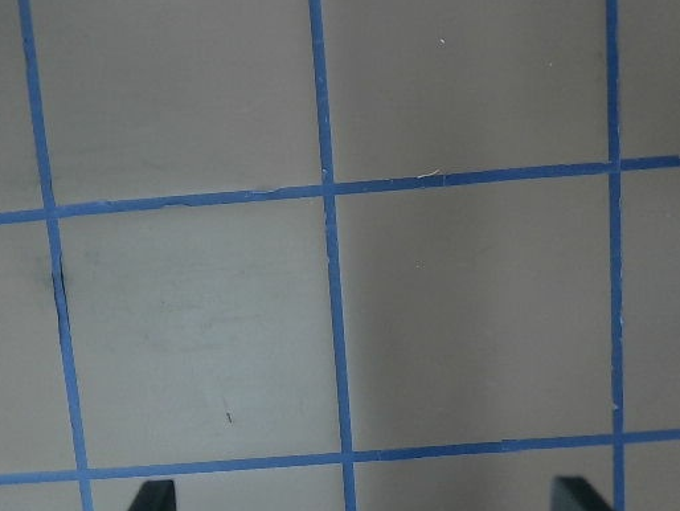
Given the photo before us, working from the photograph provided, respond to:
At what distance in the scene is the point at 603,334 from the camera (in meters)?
0.54

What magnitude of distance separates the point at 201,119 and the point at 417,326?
0.839 ft

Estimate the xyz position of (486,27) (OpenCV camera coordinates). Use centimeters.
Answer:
(12.0, -18.7, 51.2)

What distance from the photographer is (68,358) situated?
53.2 centimetres

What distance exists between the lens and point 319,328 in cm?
53.4

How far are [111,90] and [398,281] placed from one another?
0.29 meters

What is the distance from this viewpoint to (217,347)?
534 millimetres

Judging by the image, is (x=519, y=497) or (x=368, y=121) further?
(x=519, y=497)

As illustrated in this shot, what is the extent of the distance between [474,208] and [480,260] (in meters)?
0.04

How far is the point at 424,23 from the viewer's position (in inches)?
20.10

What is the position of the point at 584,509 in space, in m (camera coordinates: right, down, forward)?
(0.051, 0.053, 0.129)

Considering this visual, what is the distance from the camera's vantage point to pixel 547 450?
548 mm

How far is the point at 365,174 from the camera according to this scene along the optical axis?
522 millimetres

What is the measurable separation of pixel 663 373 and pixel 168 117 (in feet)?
1.58

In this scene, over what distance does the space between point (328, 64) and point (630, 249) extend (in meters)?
0.30

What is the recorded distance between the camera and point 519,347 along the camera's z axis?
53.8 centimetres

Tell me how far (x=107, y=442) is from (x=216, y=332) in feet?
0.47

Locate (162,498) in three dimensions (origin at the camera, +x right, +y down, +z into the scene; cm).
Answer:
(-3.9, 5.4, 13.2)

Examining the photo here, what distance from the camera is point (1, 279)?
52.5 cm

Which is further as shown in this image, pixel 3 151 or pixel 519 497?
pixel 519 497
